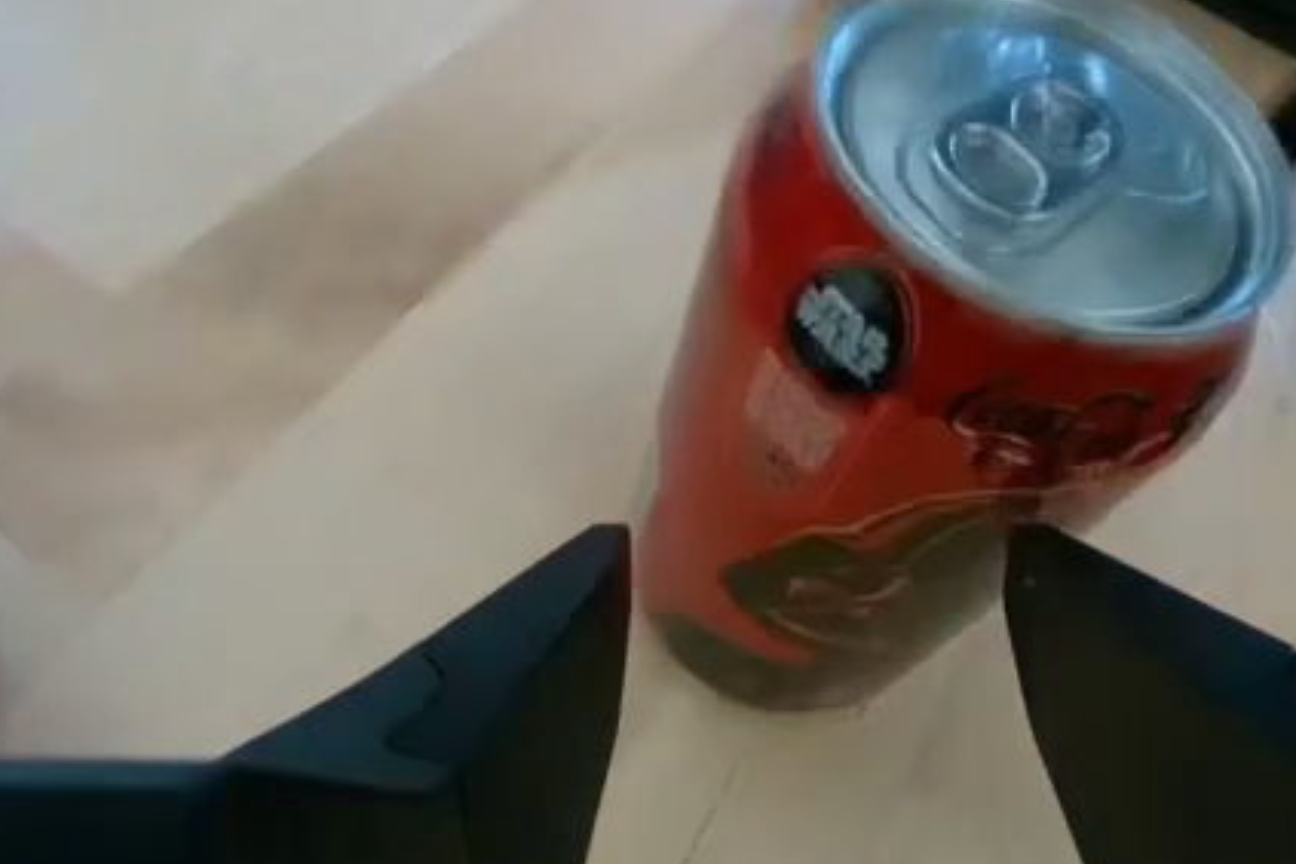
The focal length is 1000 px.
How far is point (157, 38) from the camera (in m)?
0.249
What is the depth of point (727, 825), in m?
0.178
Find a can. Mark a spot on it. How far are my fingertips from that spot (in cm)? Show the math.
Where the fingertips would meet: pixel (818, 563), depth ≈ 11.0 cm
Can: pixel (1006, 228), depth ≈ 9.6 cm
Forward = object depth - fingertip depth = 9.6 - 11.0 = -1.4 cm
Right of the fingertips ≈ 1.7 cm
Down from the fingertips ≈ -3.5 cm
Total distance = √(forward² + right² + down²) = √((-1.4)² + 1.7² + (-3.5)²) = 4.1 cm
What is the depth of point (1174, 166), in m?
0.104
